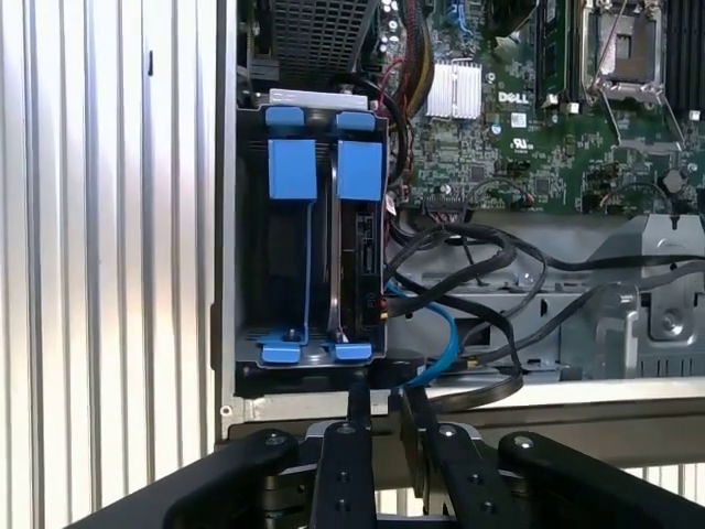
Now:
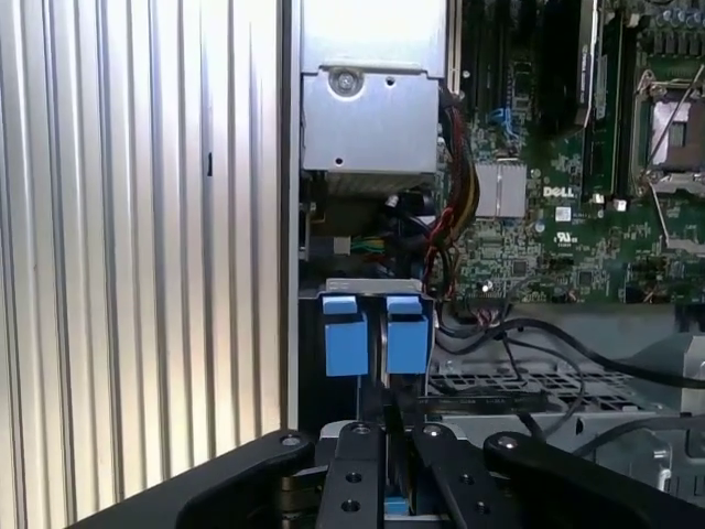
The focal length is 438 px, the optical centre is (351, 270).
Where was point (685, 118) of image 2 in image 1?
[630, 32]
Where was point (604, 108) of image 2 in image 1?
[554, 9]
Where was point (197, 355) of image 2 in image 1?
[135, 269]
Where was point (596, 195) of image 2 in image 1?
[550, 96]
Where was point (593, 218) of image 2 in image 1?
[547, 125]
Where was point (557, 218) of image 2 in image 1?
[513, 124]
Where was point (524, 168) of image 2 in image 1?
[479, 70]
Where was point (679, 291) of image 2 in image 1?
[632, 202]
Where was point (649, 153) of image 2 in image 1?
[597, 63]
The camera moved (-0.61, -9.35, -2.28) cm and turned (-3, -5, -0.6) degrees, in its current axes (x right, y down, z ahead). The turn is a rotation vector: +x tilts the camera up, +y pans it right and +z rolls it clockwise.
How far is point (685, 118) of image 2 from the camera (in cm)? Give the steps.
Same point in image 1: (630, 32)
Lens distortion: small
With the camera's turn undone = (630, 32) rotated by (3, 5, 0.6) degrees = (700, -12)
Parallax in y = -12 - 118 = -130 px
Pixels from centre = -12 - 270 = -282 px
Depth = (focal length · move down - pixels from centre · move ahead) / parallax = (438 · (-9.35) - (-282) · (-2.28)) / (-130) = (-4095.3 - 642.96) / (-130) = -4738.26 / (-130) = 36.4 cm
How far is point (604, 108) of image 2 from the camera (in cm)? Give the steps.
Same point in image 1: (554, 9)
Lens distortion: small
With the camera's turn undone = (554, 9) rotated by (3, 5, 0.6) degrees = (614, -34)
Parallax in y = -34 - 108 = -142 px
Pixels from centre = -34 - 270 = -304 px
Depth = (focal length · move down - pixels from centre · move ahead) / parallax = (438 · (-9.35) - (-304) · (-2.28)) / (-142) = (-4095.3 - 693.12) / (-142) = -4788.42 / (-142) = 33.7 cm
